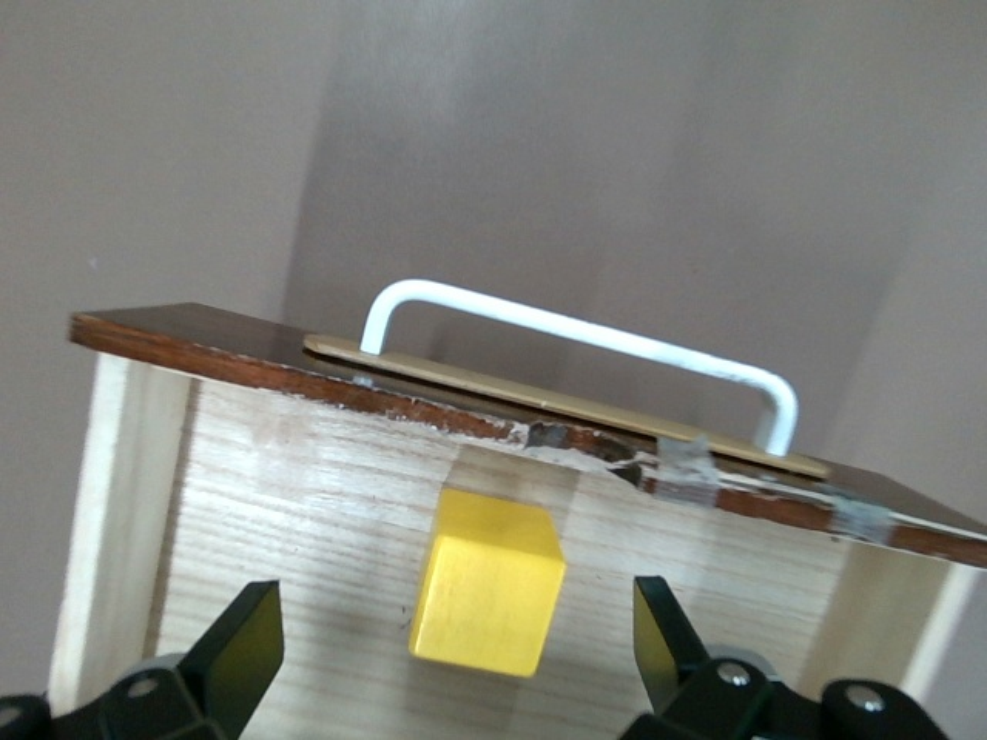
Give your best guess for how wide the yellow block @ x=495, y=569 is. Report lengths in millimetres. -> The real width of the yellow block @ x=495, y=569 is roughly 48 mm.
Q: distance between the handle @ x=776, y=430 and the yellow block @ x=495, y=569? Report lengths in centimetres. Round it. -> As the crow flies, the handle @ x=776, y=430 to the yellow block @ x=495, y=569 is 12 cm.
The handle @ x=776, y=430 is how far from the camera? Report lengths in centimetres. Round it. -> The depth of the handle @ x=776, y=430 is 23 cm.
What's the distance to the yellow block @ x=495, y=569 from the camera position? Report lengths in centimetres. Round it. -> From where the picture was taken, the yellow block @ x=495, y=569 is about 21 cm away.
